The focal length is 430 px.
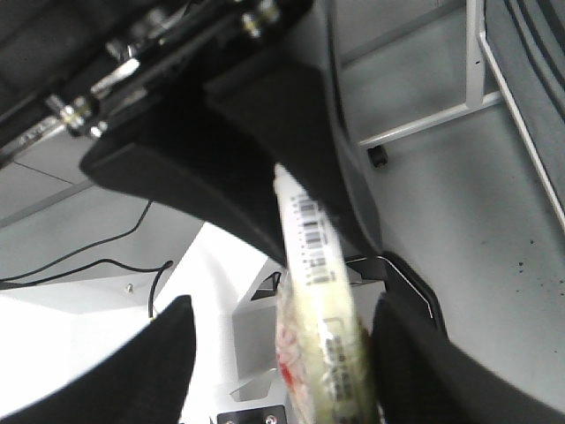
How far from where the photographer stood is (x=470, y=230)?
3.336 ft

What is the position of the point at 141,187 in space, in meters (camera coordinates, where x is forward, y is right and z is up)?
(0.091, -0.030, 0.003)

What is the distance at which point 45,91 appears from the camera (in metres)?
0.086

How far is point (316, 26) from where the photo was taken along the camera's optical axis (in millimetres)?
71

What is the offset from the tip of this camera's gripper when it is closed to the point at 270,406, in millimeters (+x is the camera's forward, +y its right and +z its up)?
(238, -13, -135)

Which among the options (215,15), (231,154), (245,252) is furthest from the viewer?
(245,252)

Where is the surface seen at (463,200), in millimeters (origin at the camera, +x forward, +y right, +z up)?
(1038, 423, 4)

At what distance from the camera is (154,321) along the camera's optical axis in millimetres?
95

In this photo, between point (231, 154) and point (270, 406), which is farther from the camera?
point (270, 406)

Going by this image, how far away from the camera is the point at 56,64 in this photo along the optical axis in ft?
0.265

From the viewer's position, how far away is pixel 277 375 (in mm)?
424

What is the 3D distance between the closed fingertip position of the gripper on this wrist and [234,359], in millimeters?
385

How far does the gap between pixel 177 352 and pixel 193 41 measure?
0.202 feet

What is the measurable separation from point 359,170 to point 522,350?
1.001 m

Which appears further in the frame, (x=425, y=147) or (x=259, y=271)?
(x=425, y=147)

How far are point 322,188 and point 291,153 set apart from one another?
1.3 centimetres

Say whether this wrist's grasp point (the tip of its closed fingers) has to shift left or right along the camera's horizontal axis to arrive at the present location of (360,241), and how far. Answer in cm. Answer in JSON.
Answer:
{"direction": "right", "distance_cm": 1.8}

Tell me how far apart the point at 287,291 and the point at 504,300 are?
0.992 metres

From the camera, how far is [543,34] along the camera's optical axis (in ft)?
1.485

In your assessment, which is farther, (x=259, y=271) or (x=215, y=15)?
(x=259, y=271)

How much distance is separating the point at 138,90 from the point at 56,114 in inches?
0.75

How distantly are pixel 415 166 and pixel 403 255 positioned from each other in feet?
0.753

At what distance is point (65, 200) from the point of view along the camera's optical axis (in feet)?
5.199

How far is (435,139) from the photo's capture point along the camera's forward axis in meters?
1.095

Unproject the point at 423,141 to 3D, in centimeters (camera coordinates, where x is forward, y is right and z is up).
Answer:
(110.7, 35.0, 15.6)

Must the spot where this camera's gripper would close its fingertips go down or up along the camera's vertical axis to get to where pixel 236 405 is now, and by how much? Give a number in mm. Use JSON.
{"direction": "down", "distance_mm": 140}

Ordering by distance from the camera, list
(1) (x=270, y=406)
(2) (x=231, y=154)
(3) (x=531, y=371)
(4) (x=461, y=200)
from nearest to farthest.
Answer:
1. (2) (x=231, y=154)
2. (1) (x=270, y=406)
3. (3) (x=531, y=371)
4. (4) (x=461, y=200)
